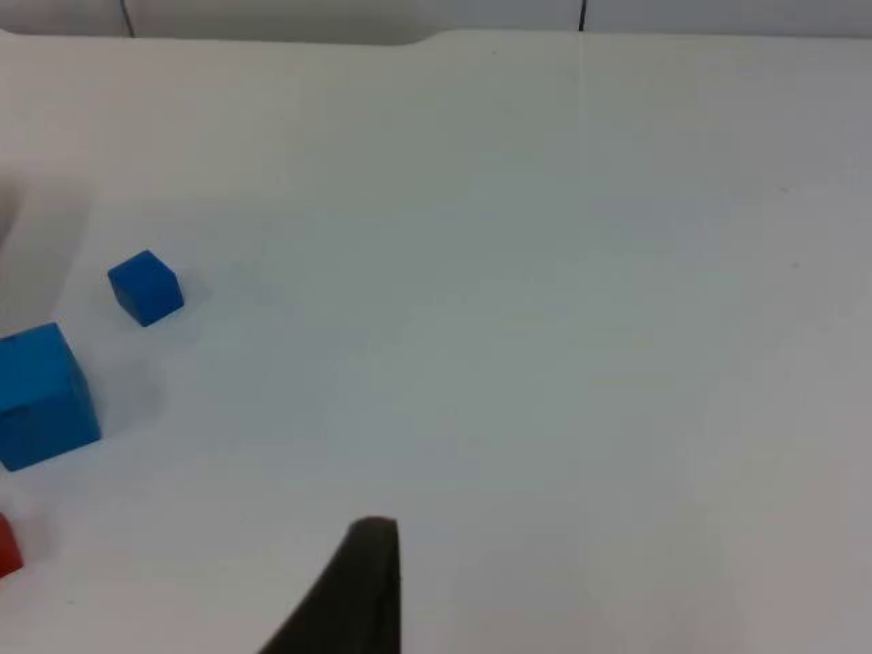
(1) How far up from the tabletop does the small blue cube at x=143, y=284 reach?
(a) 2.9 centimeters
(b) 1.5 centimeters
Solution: a
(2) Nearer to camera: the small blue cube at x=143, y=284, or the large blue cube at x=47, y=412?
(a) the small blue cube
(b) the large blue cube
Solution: b
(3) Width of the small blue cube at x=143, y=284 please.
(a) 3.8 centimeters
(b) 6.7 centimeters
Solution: a
